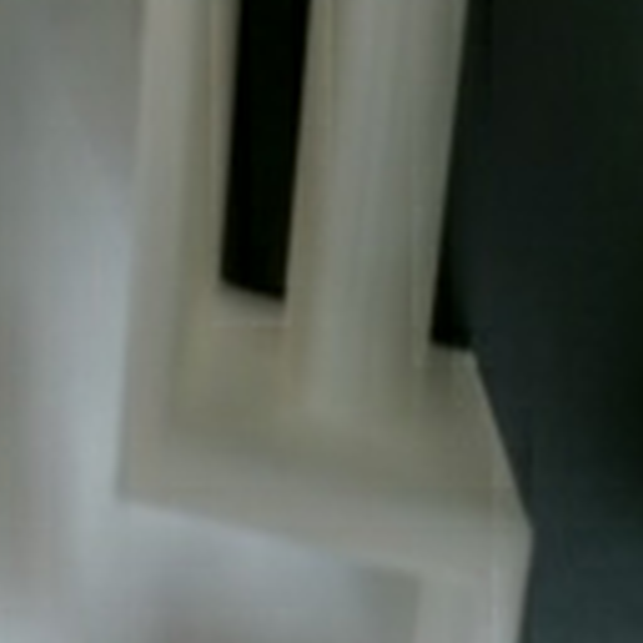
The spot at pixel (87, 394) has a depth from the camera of 9.2 cm.
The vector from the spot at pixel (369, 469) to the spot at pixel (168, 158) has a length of 2.2 cm.
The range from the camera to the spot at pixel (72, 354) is 9.1 cm.
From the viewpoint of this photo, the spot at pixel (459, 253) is 9.1 cm away.
